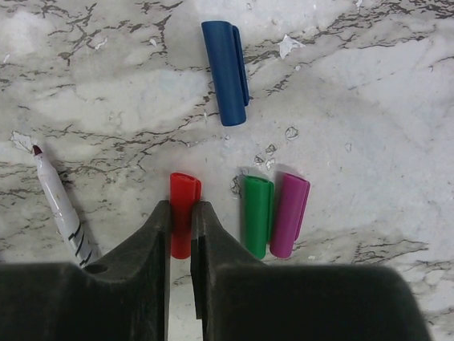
Q1. If a caption for this image read 'the green cap at (257, 215) is on the left, the red cap at (184, 187) is on the right', would the caption contain an error?
A1. Yes

Q2. If the image were rotated 180 degrees, which side of the green cap at (257, 215) would the red cap at (184, 187) be on, left or right?
A2. Right

Q3. If this photo were turned upside down, which would then appear lower in it: the green cap at (257, 215) or the blue cap at (225, 71)?
A3. The blue cap

